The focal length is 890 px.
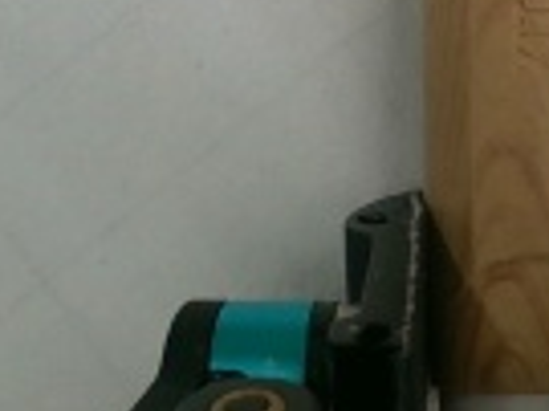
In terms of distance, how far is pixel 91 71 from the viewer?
4.53 inches

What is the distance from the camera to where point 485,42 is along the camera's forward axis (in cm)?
8.0

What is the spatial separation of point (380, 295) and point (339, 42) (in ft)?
0.15

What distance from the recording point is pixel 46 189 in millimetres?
115

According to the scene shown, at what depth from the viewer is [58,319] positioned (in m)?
0.11

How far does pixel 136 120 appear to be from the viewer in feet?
0.37

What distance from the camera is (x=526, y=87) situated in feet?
0.26

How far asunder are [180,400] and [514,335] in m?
0.03

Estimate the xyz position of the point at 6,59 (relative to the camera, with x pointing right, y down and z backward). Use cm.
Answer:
(-3.2, -1.8, -11.7)

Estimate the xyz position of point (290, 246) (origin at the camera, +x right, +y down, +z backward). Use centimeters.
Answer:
(0.2, 0.5, -10.9)

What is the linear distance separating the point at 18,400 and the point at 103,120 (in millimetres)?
36

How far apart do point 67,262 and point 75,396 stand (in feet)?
0.05

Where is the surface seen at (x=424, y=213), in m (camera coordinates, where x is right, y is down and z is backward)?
(0.015, 0.001, -0.087)

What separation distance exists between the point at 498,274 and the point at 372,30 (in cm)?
4.2

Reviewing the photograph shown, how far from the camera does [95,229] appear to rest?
113 millimetres

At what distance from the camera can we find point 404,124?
0.11m

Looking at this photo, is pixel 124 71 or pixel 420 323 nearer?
pixel 420 323

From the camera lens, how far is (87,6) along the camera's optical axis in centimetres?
11.6
